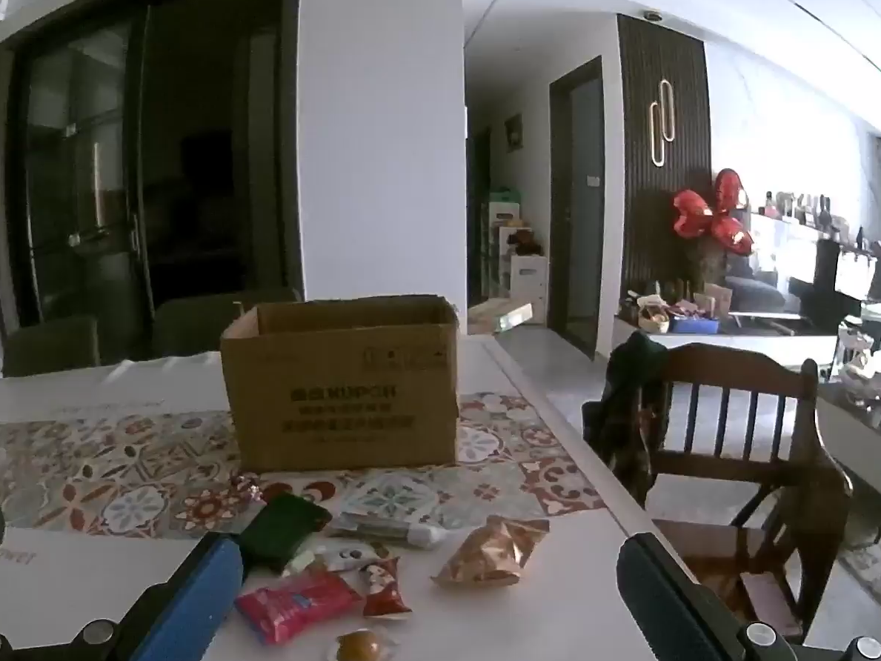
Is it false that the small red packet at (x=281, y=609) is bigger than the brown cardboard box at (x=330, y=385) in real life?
Yes.
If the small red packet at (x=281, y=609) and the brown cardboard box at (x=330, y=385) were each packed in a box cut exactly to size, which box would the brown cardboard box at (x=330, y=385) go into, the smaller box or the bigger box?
The bigger box.
